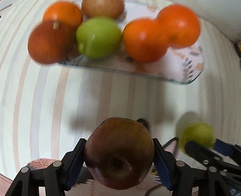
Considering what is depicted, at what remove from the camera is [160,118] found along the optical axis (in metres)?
0.173

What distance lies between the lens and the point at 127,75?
0.572ft

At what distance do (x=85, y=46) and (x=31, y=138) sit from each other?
0.154 m

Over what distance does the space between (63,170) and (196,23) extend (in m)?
0.234

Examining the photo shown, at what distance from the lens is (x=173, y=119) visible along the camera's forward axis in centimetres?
17.6

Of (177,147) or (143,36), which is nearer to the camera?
(143,36)

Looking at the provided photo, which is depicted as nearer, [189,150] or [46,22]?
[46,22]

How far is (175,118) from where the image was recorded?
0.177m

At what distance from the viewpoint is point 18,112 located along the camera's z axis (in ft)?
0.455

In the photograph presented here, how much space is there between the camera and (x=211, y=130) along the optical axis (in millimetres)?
128

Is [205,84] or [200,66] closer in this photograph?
[200,66]

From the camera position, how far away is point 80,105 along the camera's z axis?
0.517ft

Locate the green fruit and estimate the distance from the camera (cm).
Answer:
(197,135), 12.4 cm

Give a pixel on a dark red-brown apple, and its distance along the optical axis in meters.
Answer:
(119, 153), 0.078 meters

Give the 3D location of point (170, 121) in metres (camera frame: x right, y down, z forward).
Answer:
(0.080, 0.036, 0.175)

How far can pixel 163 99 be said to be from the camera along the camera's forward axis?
0.584ft

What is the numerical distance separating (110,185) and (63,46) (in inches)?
5.27

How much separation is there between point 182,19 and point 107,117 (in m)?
0.177

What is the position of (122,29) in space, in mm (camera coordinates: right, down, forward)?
(4, -118, 179)
